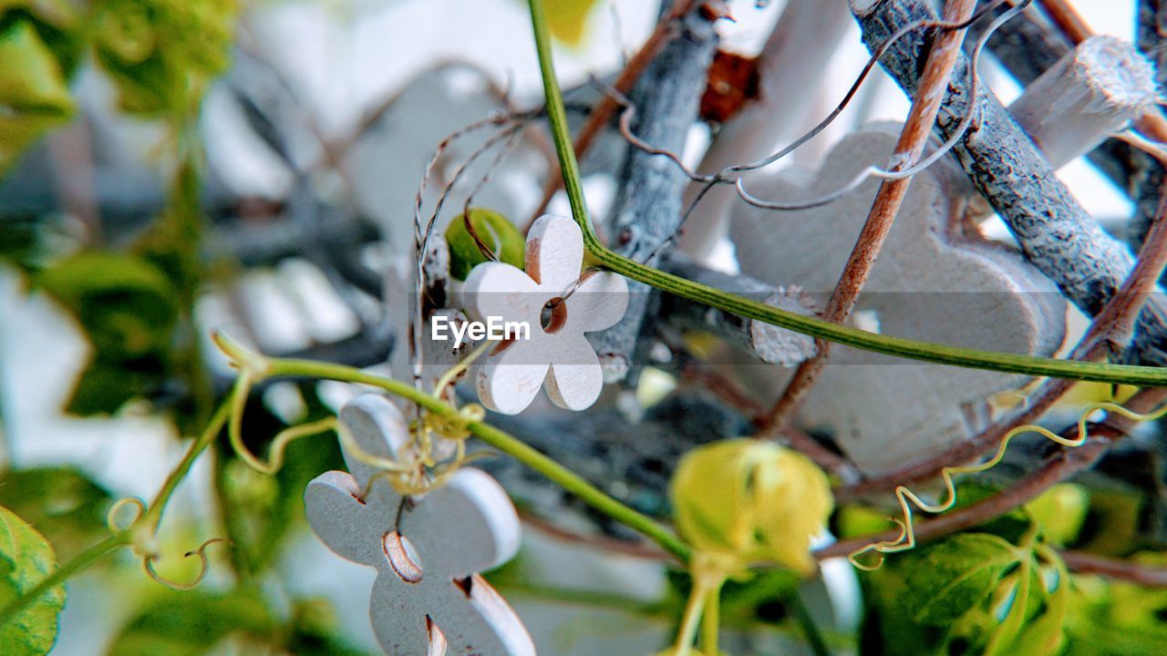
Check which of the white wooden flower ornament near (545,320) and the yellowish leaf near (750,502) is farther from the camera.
the white wooden flower ornament

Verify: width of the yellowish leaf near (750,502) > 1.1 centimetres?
yes

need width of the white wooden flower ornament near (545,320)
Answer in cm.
3.7 centimetres

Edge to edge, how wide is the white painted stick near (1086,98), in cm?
1.8 centimetres

